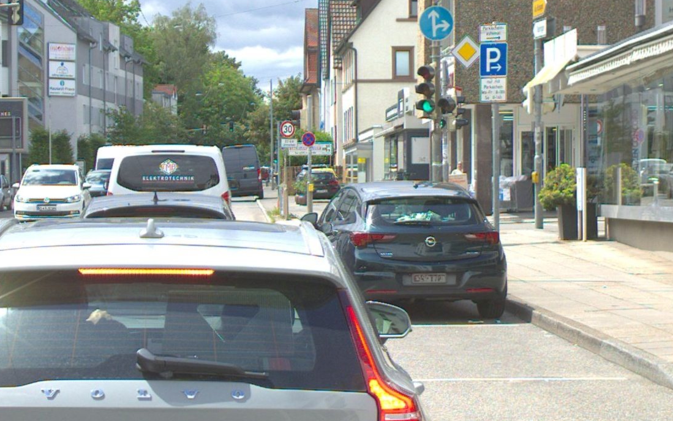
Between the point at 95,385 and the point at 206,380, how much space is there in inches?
46.7

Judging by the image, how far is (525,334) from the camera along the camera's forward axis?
20.7m

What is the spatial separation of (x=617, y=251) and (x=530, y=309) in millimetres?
9245

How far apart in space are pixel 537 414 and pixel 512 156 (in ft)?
131

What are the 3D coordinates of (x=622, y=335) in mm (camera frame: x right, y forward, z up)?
(2583, 19115, -1122)

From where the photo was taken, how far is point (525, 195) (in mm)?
55460

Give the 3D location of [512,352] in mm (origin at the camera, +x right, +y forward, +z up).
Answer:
(1556, 18706, -1253)

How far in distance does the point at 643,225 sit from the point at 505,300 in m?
11.9

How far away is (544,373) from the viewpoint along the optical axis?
56.0ft

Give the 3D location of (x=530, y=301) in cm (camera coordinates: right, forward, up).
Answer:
(215, 2348, -101)

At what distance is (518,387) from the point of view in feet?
53.1

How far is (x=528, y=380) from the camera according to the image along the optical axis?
16653 millimetres

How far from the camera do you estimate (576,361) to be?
18.1m

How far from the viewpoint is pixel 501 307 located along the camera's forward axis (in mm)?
22453

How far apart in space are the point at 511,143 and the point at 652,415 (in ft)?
147

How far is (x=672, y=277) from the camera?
27.0m

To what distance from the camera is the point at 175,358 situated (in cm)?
742

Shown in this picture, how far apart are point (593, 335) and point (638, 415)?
5.22 meters
